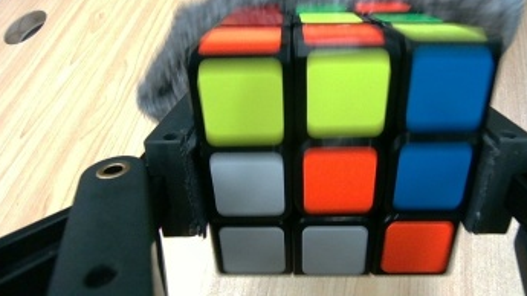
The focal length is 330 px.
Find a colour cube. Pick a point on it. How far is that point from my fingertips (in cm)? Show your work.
Where the fingertips would meet: at (332, 118), depth ≈ 11.2 cm
Colour cube: at (341, 89), depth ≈ 6.6 cm
Forward = object depth - fingertip depth = 6.6 - 11.2 = -4.6 cm
Right of the fingertips ≈ -0.2 cm
Down from the fingertips ≈ -0.7 cm
Straight-line distance = √(forward² + right² + down²) = √((-4.6)² + (-0.2)² + (-0.7)²) = 4.7 cm
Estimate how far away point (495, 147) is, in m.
0.071
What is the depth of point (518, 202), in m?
0.071
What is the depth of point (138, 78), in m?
0.275
